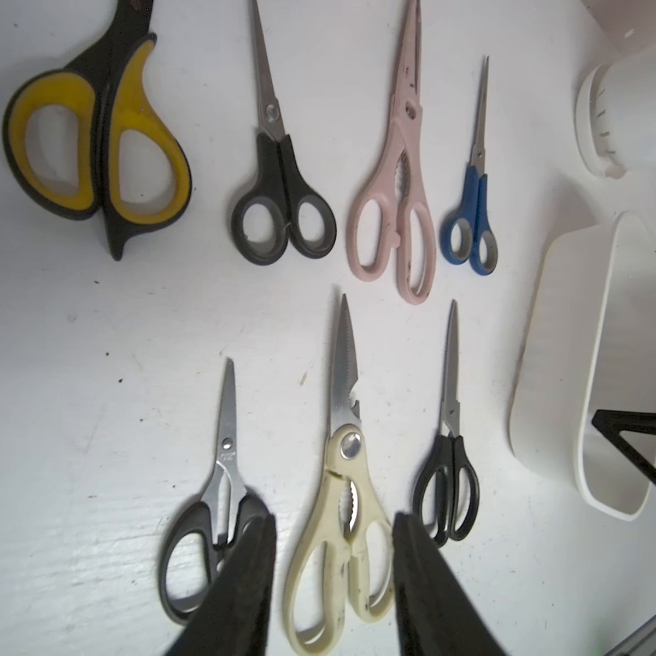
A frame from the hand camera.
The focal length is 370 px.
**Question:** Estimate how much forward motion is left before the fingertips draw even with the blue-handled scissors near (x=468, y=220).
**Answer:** 23.0 centimeters

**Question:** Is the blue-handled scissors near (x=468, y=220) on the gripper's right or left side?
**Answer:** Right

